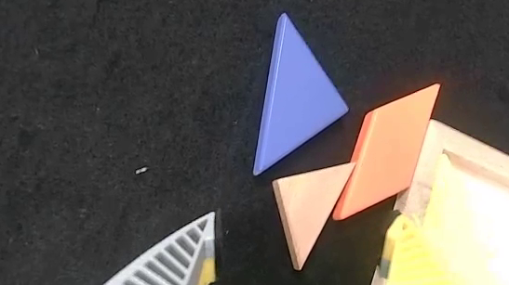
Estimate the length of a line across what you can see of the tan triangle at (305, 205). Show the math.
Real span ≈ 2.4 cm
Edge pixels: (274, 190), (328, 217)
Span in pixels = √((328 − 274)² + (217 − 190)²) = 60 px
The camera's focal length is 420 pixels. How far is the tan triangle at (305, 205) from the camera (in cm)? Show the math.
Depth = focal length × real span / span in pixels = 420 × 2.4 / 60 = 16.8 cm
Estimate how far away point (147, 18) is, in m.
0.167
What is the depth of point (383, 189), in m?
0.172
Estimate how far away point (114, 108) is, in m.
0.158
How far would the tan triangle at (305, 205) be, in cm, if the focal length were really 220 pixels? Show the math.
Depth = focal length × real span / span in pixels = 220 × 2.4 / 60 = 8.8 cm
